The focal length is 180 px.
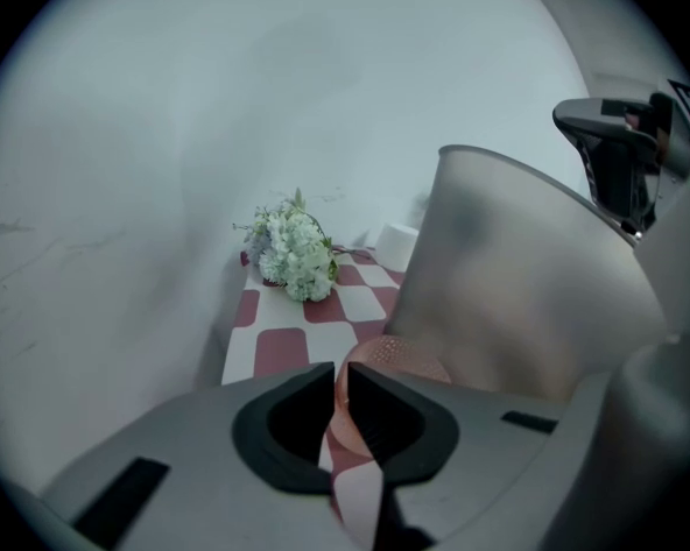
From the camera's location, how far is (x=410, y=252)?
423 mm

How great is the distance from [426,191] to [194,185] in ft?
2.13

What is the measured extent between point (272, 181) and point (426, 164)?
1.421ft

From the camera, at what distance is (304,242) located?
265 millimetres

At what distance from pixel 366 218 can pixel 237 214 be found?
0.36 metres

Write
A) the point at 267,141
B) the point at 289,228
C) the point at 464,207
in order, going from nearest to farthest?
the point at 464,207 < the point at 289,228 < the point at 267,141

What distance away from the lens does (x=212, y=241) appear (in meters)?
0.41

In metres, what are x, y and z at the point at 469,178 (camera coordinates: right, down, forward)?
(0.092, -0.072, 0.106)

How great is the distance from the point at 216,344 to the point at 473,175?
88.7 centimetres

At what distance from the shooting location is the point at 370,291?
0.36 meters

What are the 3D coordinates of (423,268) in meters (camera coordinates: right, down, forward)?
(0.076, -0.007, 0.161)

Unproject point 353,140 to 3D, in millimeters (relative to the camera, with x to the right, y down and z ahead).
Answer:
(23, -336, 375)

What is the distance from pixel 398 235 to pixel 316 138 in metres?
0.31

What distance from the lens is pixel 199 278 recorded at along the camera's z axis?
453mm

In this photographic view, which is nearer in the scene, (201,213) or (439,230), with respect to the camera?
(439,230)

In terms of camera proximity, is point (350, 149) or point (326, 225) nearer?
point (350, 149)

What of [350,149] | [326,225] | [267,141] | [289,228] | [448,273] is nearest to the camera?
[448,273]

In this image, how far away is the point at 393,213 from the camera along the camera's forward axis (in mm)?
510

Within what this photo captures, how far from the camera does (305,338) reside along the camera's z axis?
0.778ft

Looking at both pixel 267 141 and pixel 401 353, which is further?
pixel 267 141

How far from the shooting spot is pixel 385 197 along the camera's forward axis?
0.48m

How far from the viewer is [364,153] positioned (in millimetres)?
398

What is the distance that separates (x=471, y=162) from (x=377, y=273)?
13.17 inches
